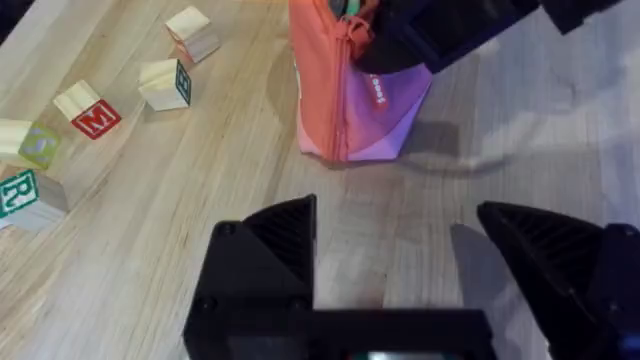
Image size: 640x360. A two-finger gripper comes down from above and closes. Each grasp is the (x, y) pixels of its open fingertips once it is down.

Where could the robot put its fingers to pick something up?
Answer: [[65, 136], [119, 93]]

